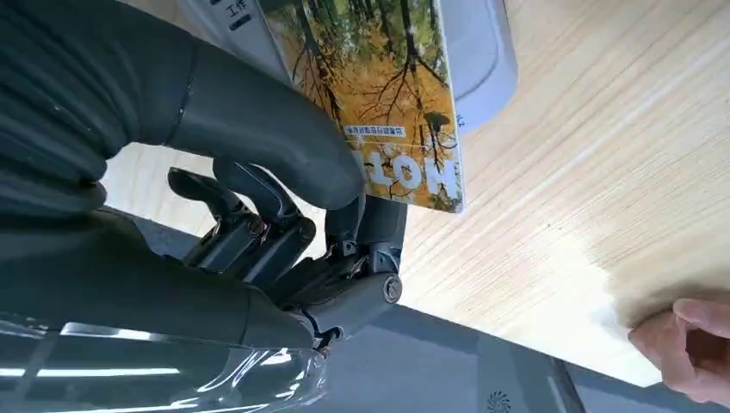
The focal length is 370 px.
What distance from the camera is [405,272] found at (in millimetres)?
256

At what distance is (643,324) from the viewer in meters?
0.334

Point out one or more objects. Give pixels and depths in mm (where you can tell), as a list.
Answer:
- white sensor (482, 52): 126 mm
- card (387, 95)

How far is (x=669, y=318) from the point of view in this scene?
12.29 inches

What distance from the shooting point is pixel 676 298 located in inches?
12.24

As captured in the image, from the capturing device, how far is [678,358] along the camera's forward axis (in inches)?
11.60

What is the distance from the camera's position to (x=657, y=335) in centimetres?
31.4
